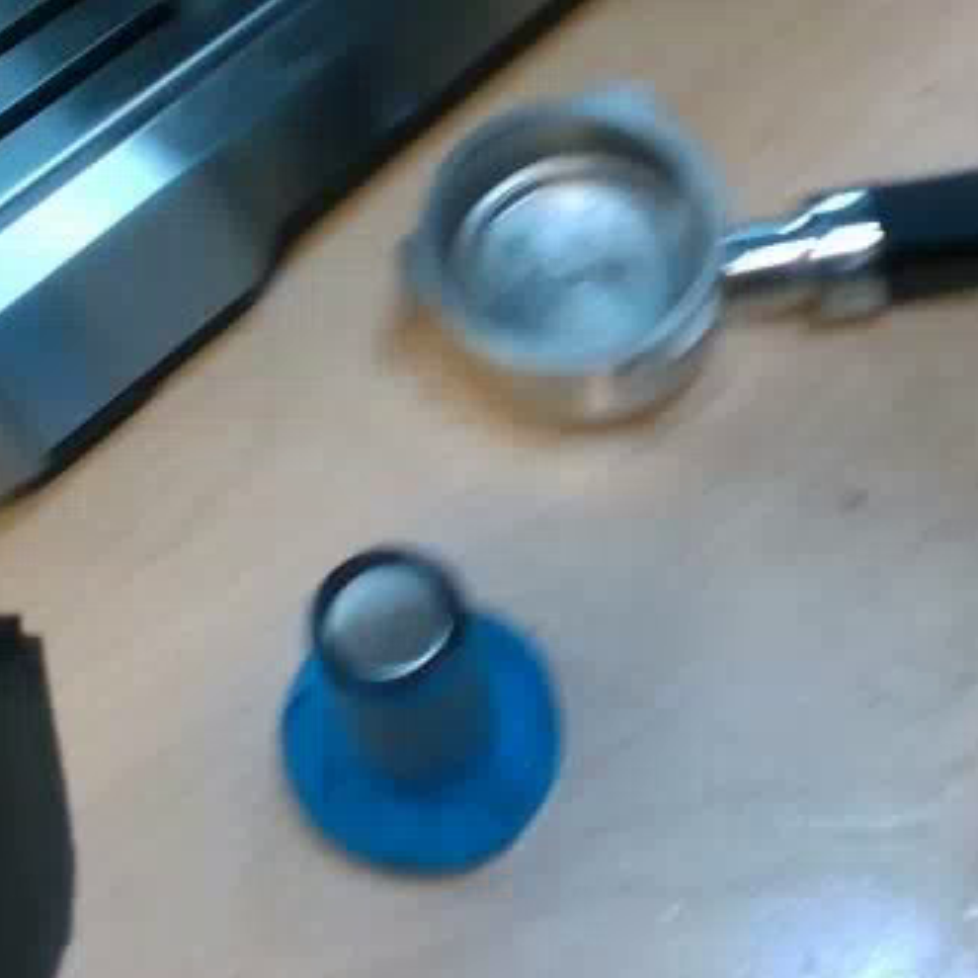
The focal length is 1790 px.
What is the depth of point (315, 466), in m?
0.363
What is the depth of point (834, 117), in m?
0.407
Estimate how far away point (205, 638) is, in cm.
34.5
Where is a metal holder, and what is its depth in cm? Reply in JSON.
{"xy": [567, 247], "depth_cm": 36.4}
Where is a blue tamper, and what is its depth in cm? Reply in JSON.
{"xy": [416, 712], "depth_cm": 27.6}
